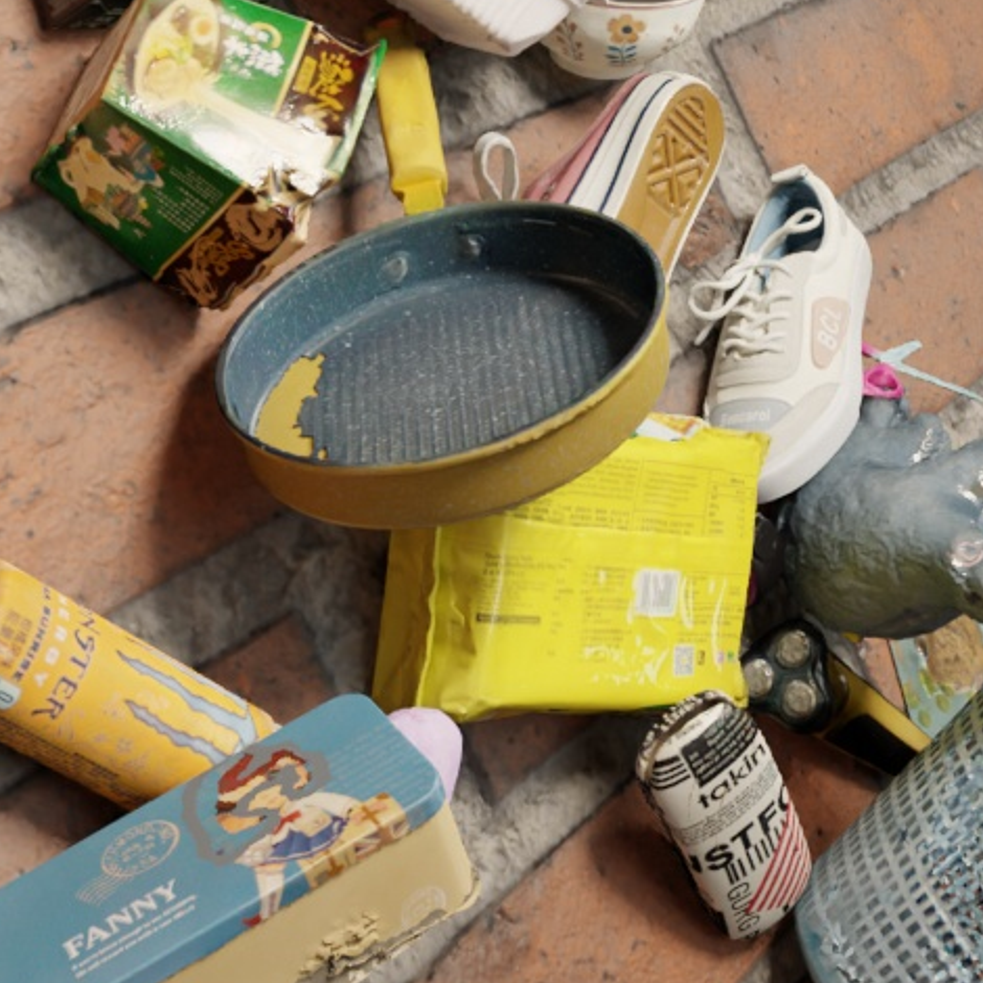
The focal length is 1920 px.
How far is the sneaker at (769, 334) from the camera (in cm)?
112.5
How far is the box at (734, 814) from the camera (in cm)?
95.4
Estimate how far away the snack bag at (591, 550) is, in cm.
93.2
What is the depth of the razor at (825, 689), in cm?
109.1
